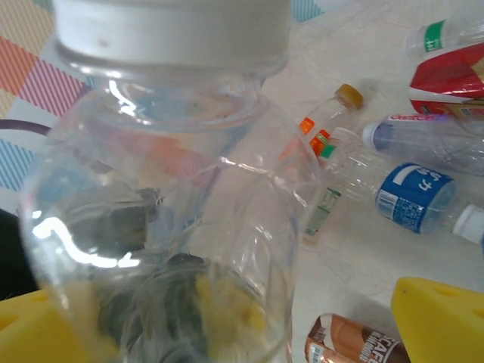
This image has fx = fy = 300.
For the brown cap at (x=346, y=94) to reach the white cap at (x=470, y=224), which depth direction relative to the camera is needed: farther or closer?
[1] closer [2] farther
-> [1] closer
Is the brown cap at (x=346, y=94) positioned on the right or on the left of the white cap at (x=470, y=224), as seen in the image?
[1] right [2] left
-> [2] left
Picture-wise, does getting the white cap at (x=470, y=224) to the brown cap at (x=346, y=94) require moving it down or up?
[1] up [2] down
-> [1] up
